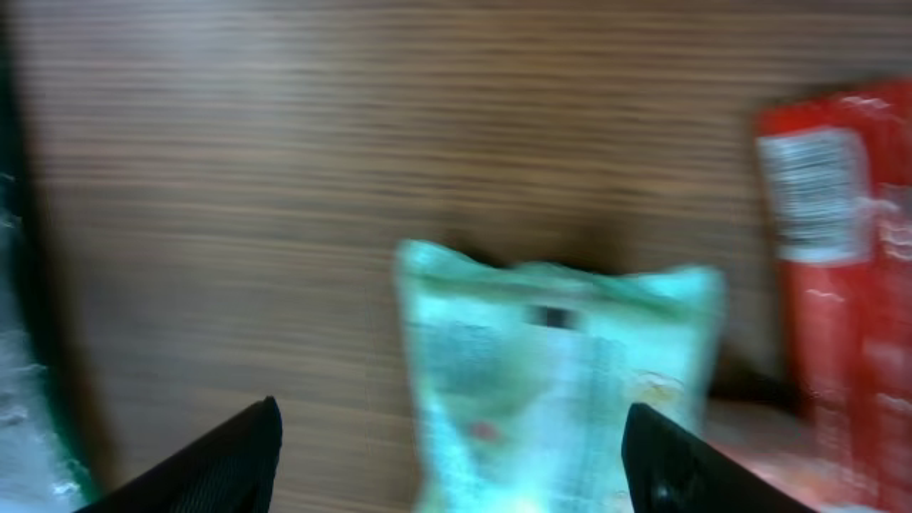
Q1. What is the length of the barcode at its widest or tallest, whichever is longer?
A1. 1.3 inches

Q2. How far does the package located at x=834, y=141 sit from the barcode located at x=812, y=158?
A2. 0.2 inches

Q3. How far from the camera would you say the barcode is?
A3. 4.5 inches

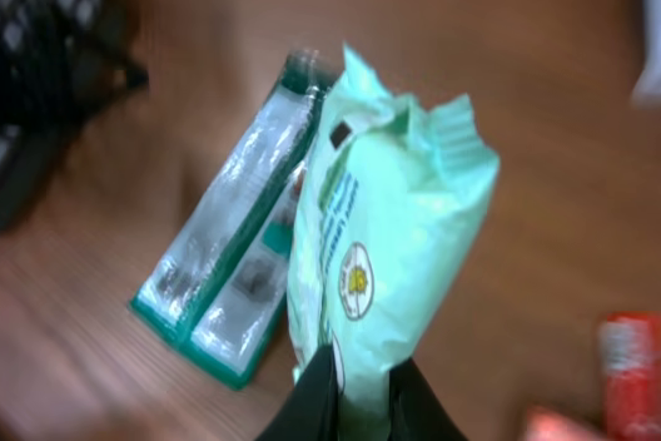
Q4. What is the length of the package located at x=182, y=286 at its widest or tallest, whichever is longer?
A4. 11.7 inches

Q5. How far from the camera would you say the package located at x=182, y=286 is?
A5. 14.9 inches

